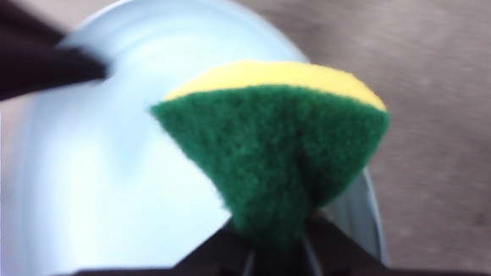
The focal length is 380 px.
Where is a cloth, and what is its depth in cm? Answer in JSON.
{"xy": [275, 149], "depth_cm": 8.9}
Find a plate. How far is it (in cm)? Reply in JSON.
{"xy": [119, 174], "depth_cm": 21.9}
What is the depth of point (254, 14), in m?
0.422
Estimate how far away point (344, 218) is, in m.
0.170
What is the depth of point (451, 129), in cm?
31.8
